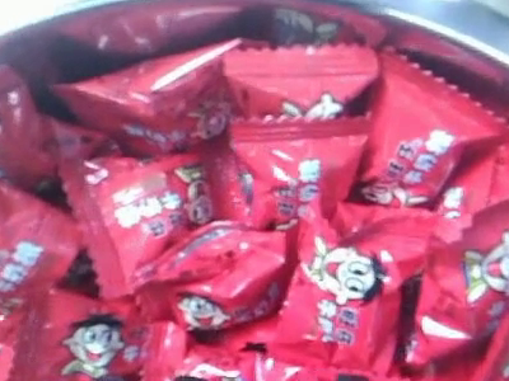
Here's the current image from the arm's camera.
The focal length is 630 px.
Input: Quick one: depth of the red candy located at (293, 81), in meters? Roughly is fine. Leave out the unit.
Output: 0.12
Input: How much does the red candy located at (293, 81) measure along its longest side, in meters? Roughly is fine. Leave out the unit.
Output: 0.03
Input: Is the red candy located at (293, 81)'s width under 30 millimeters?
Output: Yes
